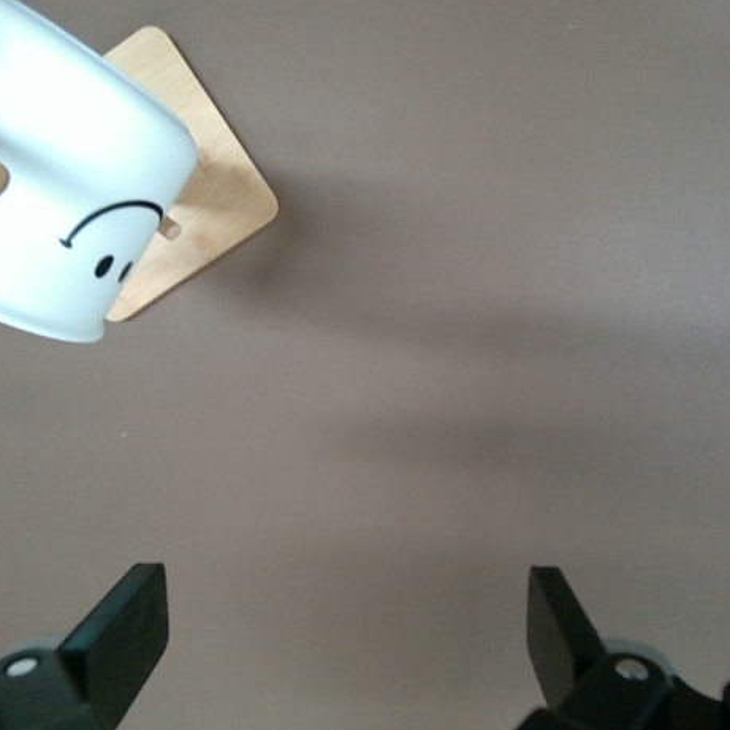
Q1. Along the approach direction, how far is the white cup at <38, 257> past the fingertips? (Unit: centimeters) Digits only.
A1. 3.9

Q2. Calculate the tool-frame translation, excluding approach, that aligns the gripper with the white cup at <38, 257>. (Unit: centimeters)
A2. 10.1 to the left, then 9.4 up

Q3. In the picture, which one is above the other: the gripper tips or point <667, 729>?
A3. the gripper tips

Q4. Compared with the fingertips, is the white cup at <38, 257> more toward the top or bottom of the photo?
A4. top

